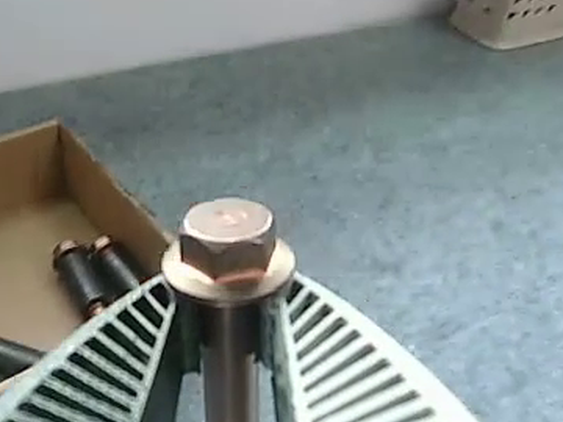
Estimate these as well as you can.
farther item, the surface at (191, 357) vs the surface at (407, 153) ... surface at (407, 153)
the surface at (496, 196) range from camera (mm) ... 509
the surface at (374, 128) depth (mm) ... 548
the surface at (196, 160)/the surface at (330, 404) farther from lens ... surface at (196, 160)
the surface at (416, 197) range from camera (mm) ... 495
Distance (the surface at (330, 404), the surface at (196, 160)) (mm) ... 405
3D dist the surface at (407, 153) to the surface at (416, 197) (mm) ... 49
